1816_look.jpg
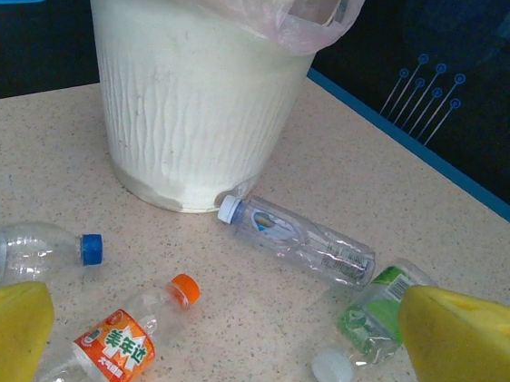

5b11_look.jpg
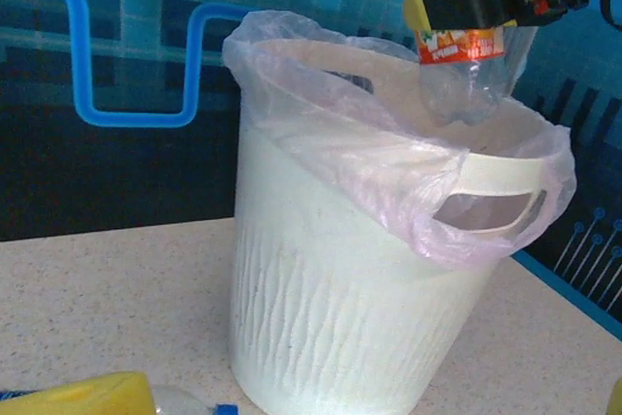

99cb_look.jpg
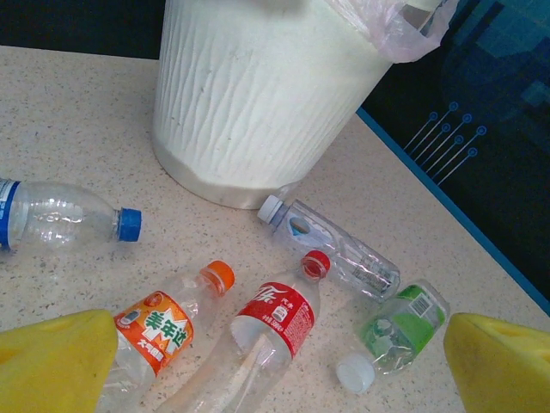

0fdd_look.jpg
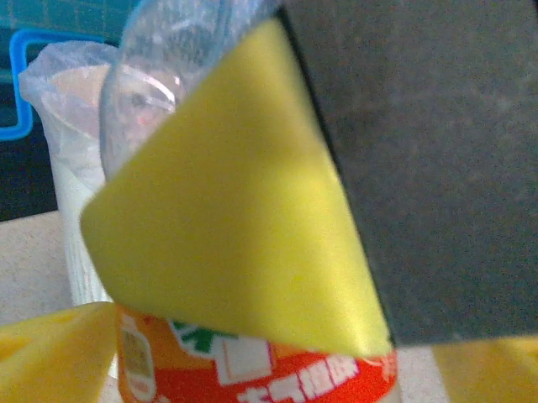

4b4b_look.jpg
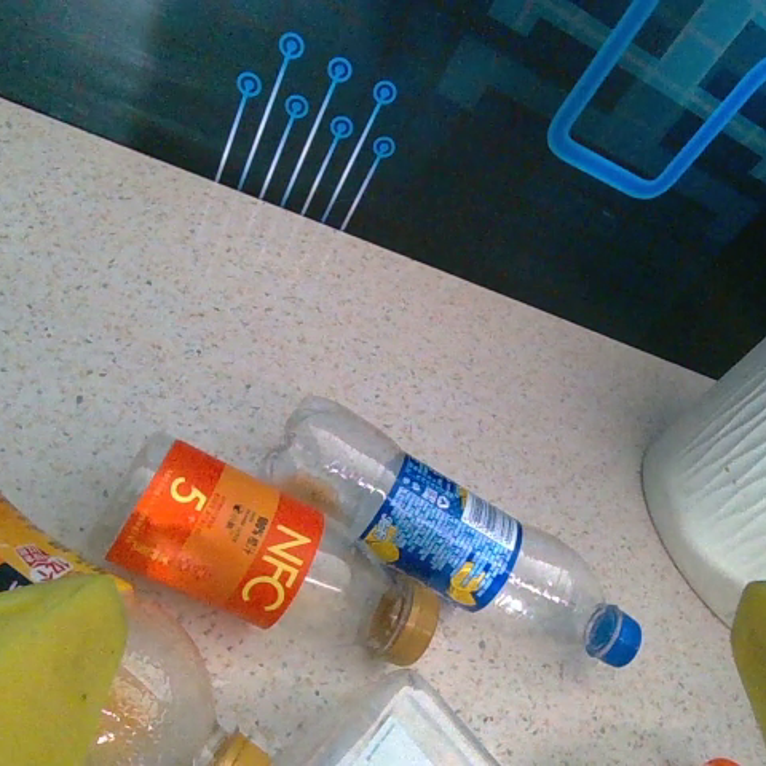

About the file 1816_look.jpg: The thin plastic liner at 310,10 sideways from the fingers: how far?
Right 68 mm
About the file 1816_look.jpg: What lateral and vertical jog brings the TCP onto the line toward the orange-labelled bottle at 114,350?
Left 82 mm and down 167 mm
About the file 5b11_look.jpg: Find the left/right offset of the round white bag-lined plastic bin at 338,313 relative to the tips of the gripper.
Left 29 mm
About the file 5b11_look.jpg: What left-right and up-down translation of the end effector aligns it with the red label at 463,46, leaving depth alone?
Right 52 mm and up 42 mm
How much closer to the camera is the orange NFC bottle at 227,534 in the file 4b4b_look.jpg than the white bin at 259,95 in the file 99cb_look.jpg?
43 mm
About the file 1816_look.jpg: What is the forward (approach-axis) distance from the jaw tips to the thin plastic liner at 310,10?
248 mm
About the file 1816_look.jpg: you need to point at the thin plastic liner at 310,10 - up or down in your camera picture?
Up
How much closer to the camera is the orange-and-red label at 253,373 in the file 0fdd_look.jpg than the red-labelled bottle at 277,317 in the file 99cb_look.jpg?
220 mm
